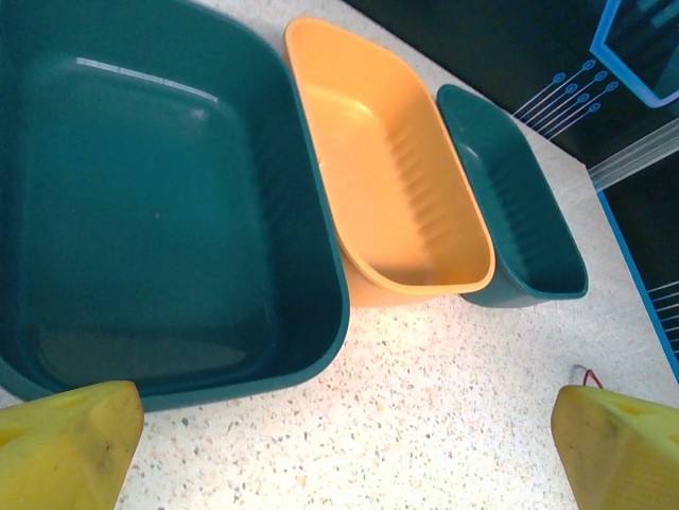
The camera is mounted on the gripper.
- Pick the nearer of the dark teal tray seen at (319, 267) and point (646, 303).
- the dark teal tray seen at (319, 267)
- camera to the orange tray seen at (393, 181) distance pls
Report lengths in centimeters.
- 40.9 cm
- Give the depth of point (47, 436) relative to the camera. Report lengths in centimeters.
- 6.7 cm
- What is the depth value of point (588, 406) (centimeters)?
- 8.0 cm
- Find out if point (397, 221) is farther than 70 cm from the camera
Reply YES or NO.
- NO
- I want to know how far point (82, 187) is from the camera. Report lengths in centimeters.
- 23.4 cm
